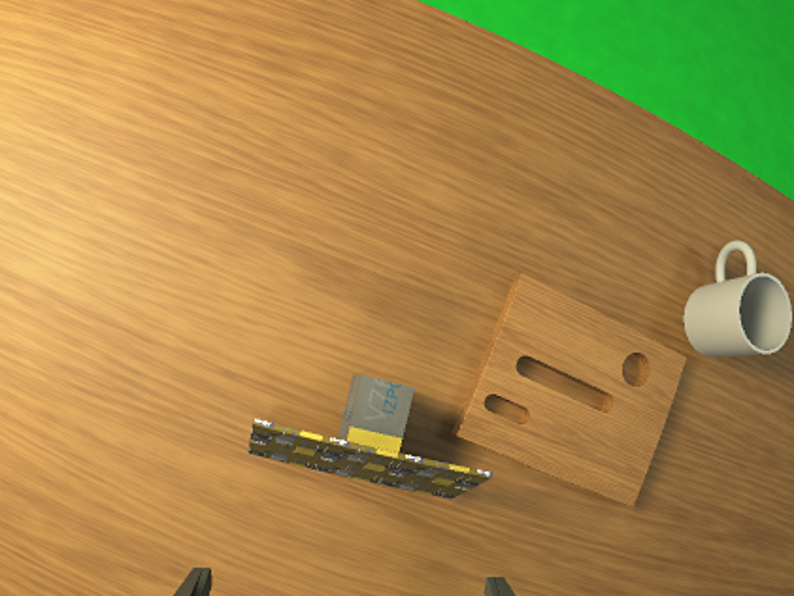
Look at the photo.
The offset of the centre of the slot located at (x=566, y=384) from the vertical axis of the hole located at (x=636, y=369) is 7.4 cm.
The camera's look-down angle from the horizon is 78 deg.
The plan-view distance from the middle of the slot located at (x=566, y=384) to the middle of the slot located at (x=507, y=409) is 6.0 cm.
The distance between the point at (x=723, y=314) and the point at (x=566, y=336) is 15.2 cm.
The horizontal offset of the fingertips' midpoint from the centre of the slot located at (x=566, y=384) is 23.0 cm.
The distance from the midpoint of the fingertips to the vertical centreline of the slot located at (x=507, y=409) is 17.2 cm.
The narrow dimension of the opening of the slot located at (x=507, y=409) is 1.5 cm.
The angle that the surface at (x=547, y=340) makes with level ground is 0 deg.
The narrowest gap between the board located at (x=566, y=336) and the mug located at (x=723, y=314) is 2.3 cm.
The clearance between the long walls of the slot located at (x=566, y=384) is 1.8 cm.
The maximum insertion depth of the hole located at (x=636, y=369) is 1.7 cm.
